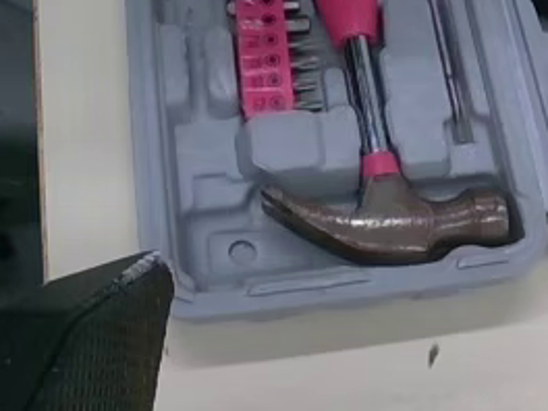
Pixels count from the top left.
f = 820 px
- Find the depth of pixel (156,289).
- 9.8 cm.
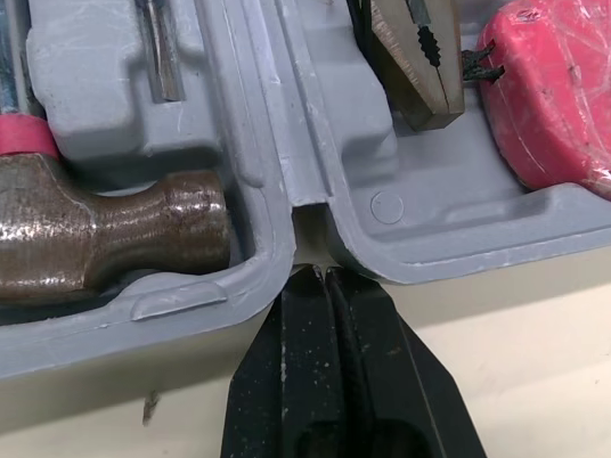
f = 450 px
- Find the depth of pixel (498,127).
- 11.4 cm.
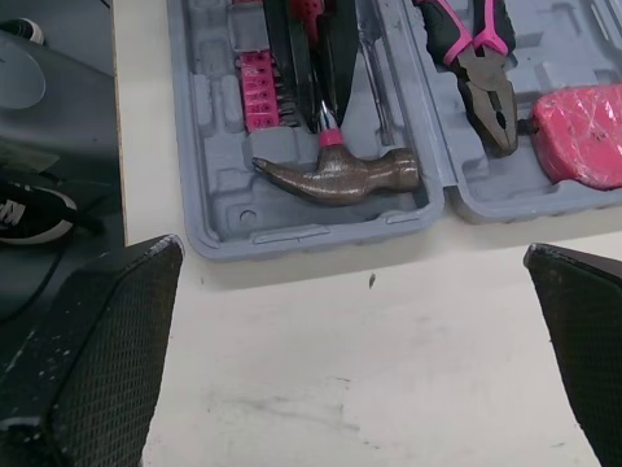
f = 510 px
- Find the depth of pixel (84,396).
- 6.1 cm.
